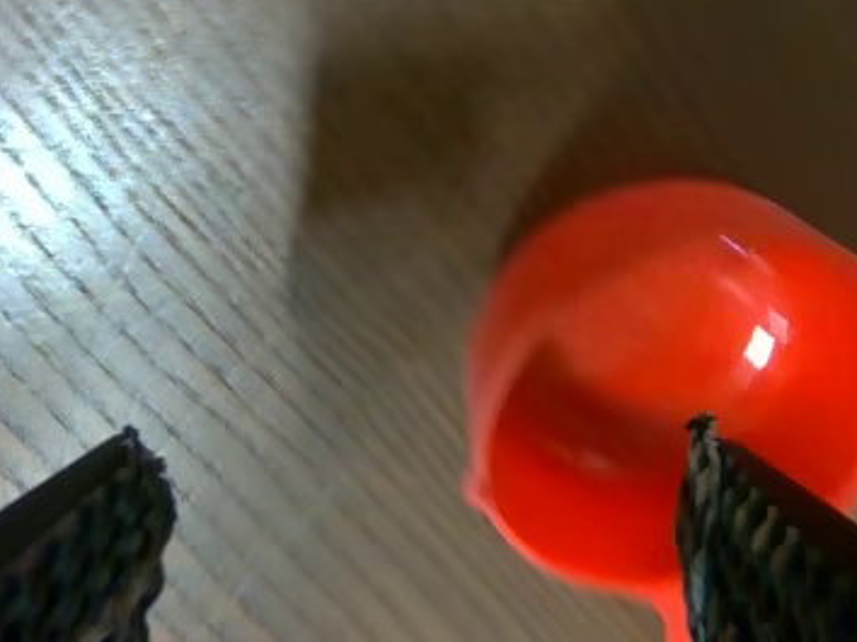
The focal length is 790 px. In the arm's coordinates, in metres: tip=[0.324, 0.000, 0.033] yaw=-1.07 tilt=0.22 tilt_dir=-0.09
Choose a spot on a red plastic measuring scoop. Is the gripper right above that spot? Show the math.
Red plastic measuring scoop: at (679, 306)
Going straight down, the gripper lands at: (390, 336)
Gap right in the picture ≈ 0.049 m
Gap up in the picture ≈ 0.006 m
Picture right, in the arm's axes = (cos(yaw), sin(yaw)) = (cos(-1.07), sin(-1.07)) = (0.480, -0.877)
Picture up, in the arm's axes = (-sin(yaw), cos(yaw)) = (0.877, 0.480)
Move = gap right × picture right + gap up × picture up = 0.049 × (0.480, -0.877) + 0.006 × (0.877, 0.480) = (0.029, -0.040) m
Target = tip + move = (0.324, 0.000) + (0.029, -0.040) = (0.353, -0.040) m
Length of the move = √(0.029² + (-0.040)²) = 0.049 m
Lined up (within 0.02 m)? 0.049 ≥ 0.02, so no
